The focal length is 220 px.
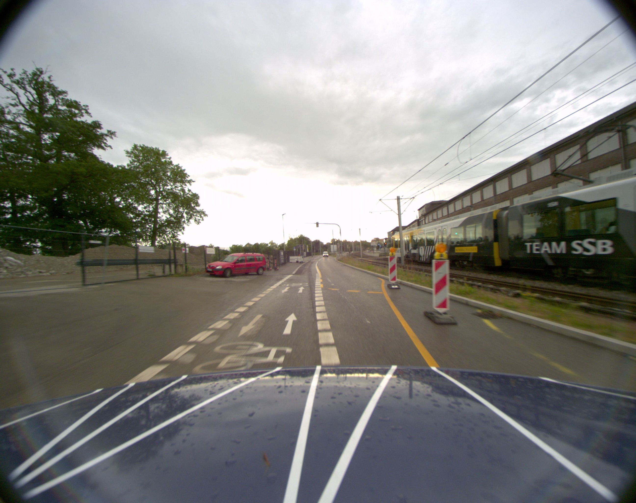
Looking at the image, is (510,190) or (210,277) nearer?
(210,277)

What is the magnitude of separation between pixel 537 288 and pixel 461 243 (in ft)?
25.0

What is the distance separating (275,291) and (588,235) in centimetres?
1170

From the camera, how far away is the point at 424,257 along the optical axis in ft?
66.3

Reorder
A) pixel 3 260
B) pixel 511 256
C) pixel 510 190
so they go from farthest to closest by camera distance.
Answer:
pixel 510 190 → pixel 3 260 → pixel 511 256

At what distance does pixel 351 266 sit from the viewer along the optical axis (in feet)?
68.0

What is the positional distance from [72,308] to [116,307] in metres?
0.92

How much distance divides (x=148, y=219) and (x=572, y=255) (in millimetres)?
50386

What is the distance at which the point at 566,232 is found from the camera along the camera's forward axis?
8.35m

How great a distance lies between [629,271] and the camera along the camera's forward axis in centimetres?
675

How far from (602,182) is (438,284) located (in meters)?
8.18

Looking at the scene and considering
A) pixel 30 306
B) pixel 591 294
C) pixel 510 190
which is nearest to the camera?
pixel 30 306

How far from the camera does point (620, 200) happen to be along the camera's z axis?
6.84m

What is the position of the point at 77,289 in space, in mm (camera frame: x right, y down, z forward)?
(-9188, 1347, 8475)

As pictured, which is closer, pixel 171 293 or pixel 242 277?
pixel 171 293

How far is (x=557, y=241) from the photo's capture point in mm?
8726

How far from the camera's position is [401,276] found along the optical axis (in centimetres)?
1141

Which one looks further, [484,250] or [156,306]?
[484,250]

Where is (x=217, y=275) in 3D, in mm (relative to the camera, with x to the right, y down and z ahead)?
(-6392, 1347, 14067)

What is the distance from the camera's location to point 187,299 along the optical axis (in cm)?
839

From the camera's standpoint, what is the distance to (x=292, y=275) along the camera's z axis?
16.6 m

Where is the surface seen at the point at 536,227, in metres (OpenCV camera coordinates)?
(11.06, -1.34, 11.39)

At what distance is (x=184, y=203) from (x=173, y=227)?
7012mm
